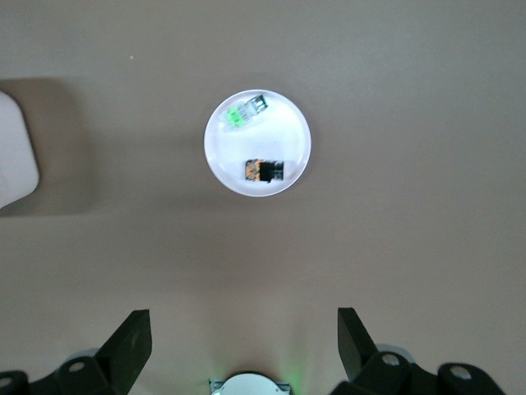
my fingertips and the plate at column 288, row 132, less than 300 mm apart? Answer yes or no.
No.

How big is the sideways gap from the hand to the orange switch at column 265, row 170, and which way? Use mm. A rough figure will do.
15 mm to the right.

Would moving the gripper 200 mm in its pointing direction leave it still before the orange switch at column 265, row 170? Answer yes or no.
Yes.

